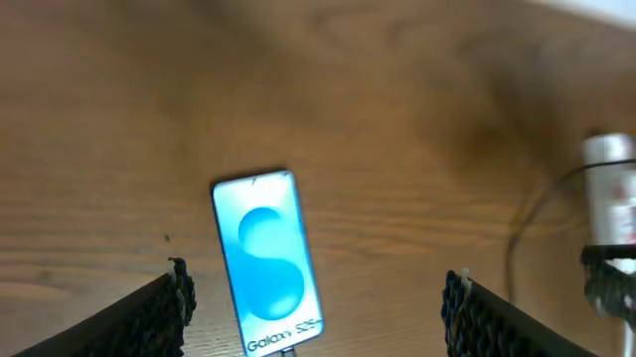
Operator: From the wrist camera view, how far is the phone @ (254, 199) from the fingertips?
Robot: approximately 19.9 cm
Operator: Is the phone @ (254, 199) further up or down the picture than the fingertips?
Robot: up
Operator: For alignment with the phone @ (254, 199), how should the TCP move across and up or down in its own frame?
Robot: 5.7 cm to the left and 7.0 cm down
